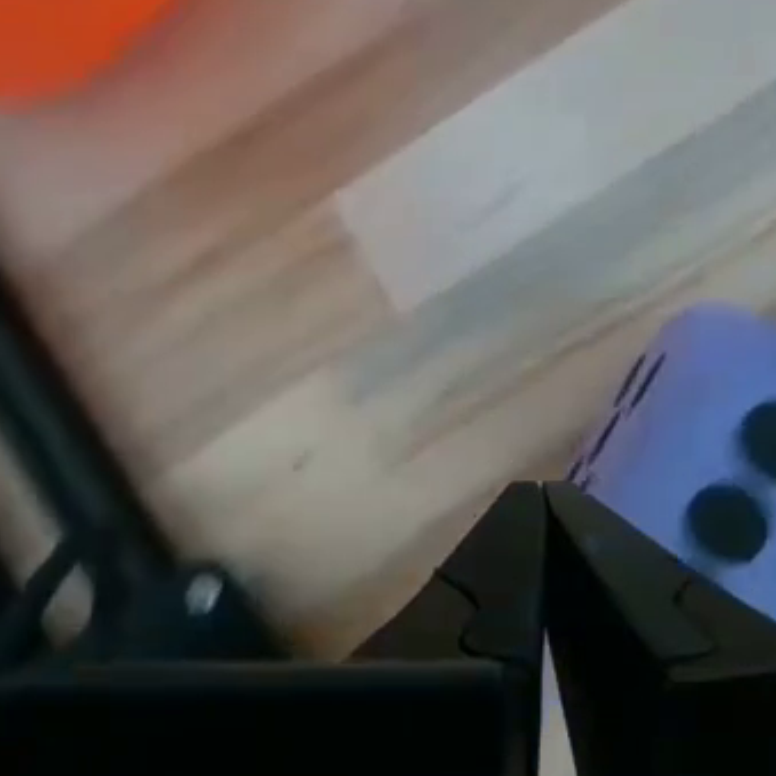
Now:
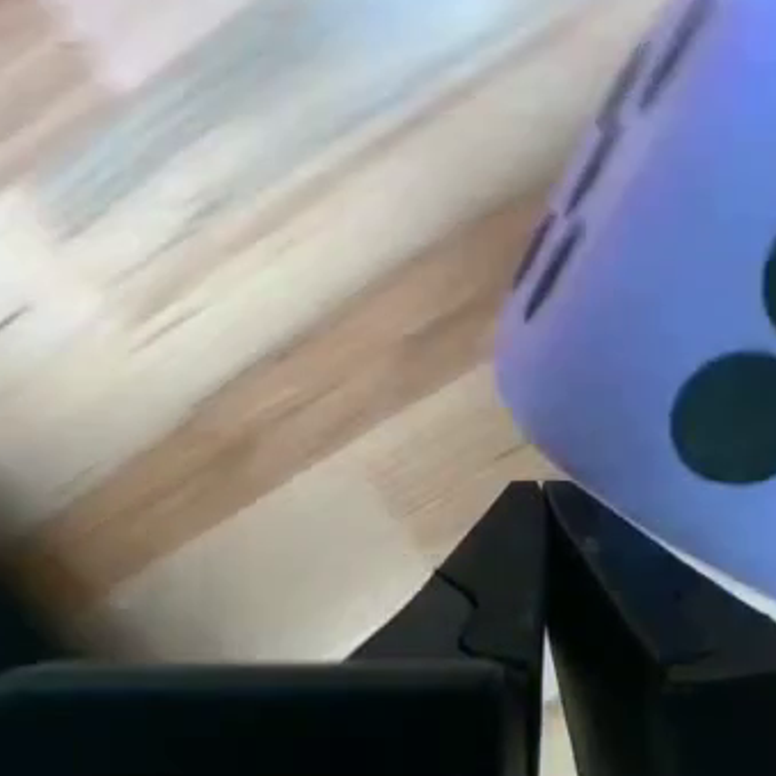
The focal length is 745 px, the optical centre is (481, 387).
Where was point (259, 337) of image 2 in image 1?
[478, 476]
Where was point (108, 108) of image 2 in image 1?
[393, 324]
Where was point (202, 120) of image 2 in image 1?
[453, 331]
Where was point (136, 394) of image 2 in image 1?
[387, 515]
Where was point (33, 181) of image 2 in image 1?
[338, 369]
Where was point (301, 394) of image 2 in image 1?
hidden
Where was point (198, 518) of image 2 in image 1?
hidden
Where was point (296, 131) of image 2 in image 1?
[514, 339]
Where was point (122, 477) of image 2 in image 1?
[369, 577]
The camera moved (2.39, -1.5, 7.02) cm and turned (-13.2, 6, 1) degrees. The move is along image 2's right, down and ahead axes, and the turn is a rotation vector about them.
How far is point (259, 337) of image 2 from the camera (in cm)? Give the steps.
Same point in image 1: (478, 476)
Lens distortion: small
Corrected for the turn = (478, 476) rotated by (13.2, -6, -1) degrees = (399, 304)
Parallax in x = 399 - 259 = 140 px
Pixels from centre = 399 - 481 = -82 px
Depth = (focal length × move right - pixels from centre × move ahead) / parallax = (745 × 2.39 - (-82) × 7.02) / 140 = (1780.55 - (-575.64)) / 140 = 2356.19 / 140 = 16.8 cm
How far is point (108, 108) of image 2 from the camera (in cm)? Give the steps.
Same point in image 1: (393, 324)
Lens distortion: small
Corrected for the turn = (393, 324) rotated by (13.2, -6, -1) degrees = (303, 144)
Parallax in x = 303 - 108 = 195 px
Pixels from centre = 303 - 481 = -178 px
Depth = (focal length × move right - pixels from centre × move ahead) / parallax = (745 × 2.39 - (-178) × 7.02) / 195 = (1780.55 - (-1249.56)) / 195 = 3030.11 / 195 = 15.5 cm
